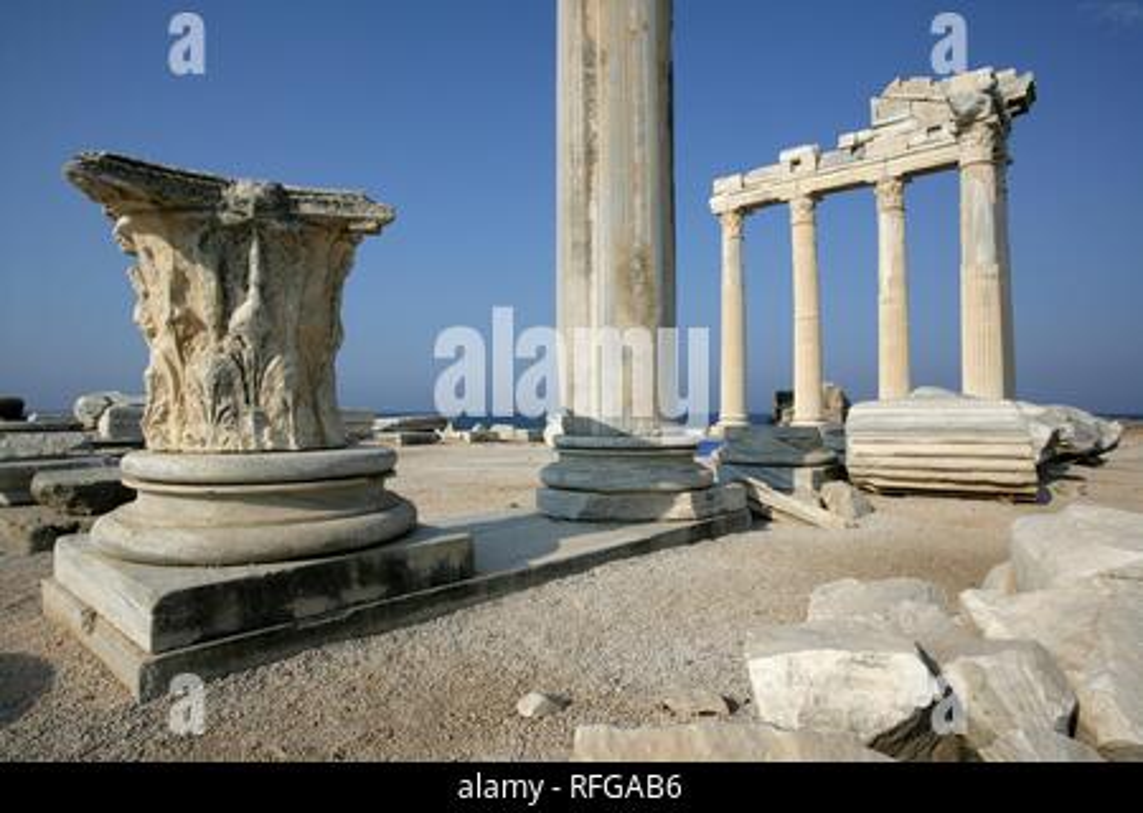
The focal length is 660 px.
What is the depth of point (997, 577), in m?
5.25
